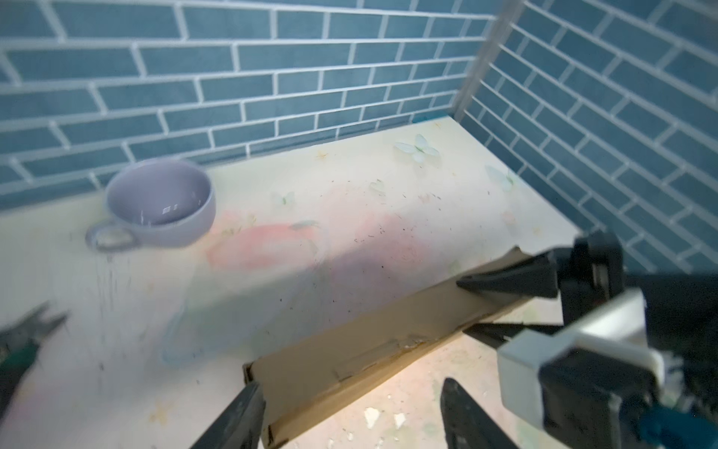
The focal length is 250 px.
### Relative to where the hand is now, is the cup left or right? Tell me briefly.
left

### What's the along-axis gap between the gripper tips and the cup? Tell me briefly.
29.2 cm forward.

